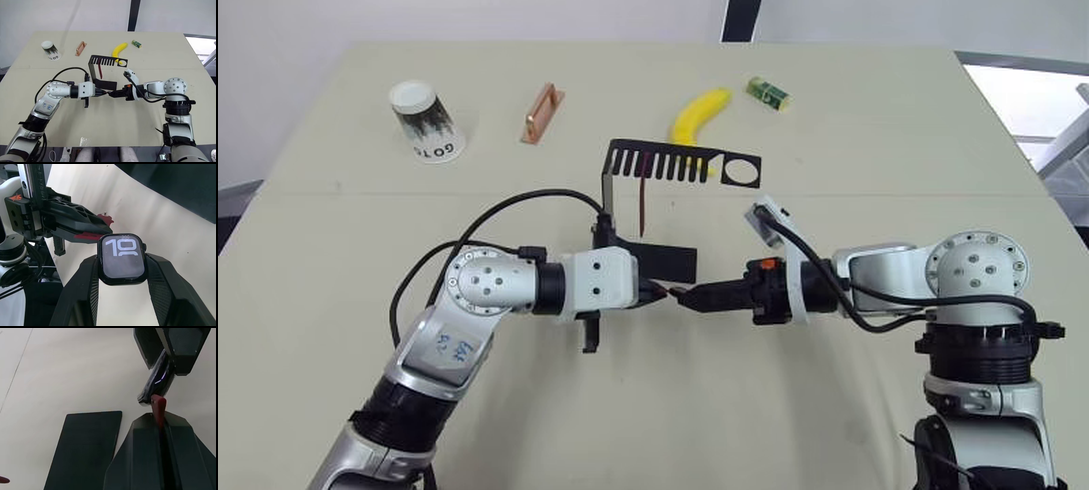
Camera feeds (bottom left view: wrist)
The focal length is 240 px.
<question>From this vantage point, how far off is the dark red strap at pixel x=158, y=405? No need to be exact. Write numbers in words.</question>
<answer>Eight centimetres.</answer>
<question>Distance of point x=106, y=481 from the lens? No need to be exact. Write numbers in words.</question>
<answer>Seven centimetres.</answer>
<question>Find out if point x=159, y=463 is farther than 10 centimetres from the camera
(yes/no)</question>
<answer>No.</answer>
<question>Which of the two, point x=58, y=437 or point x=213, y=488, is further from the camera?</question>
<answer>Point x=58, y=437.</answer>
